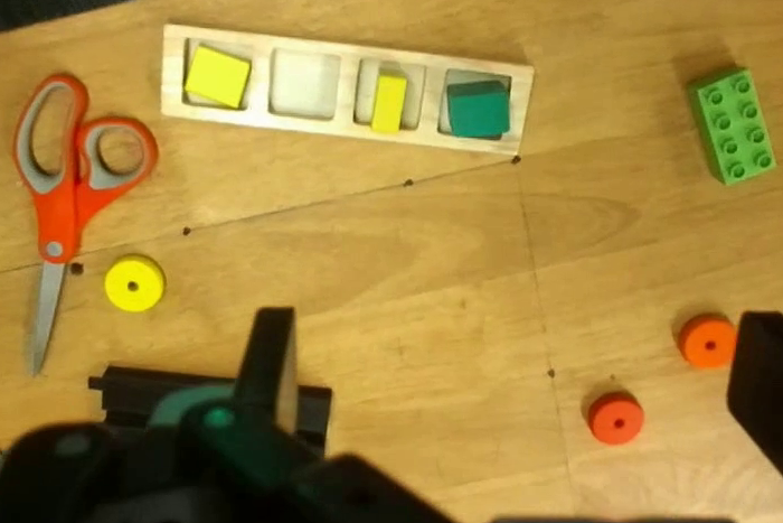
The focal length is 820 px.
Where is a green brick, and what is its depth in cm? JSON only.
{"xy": [733, 125], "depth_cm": 48.6}
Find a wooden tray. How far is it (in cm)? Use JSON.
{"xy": [338, 123], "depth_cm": 48.8}
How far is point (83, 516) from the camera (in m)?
0.096
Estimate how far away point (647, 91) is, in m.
0.496
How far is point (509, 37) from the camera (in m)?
0.484
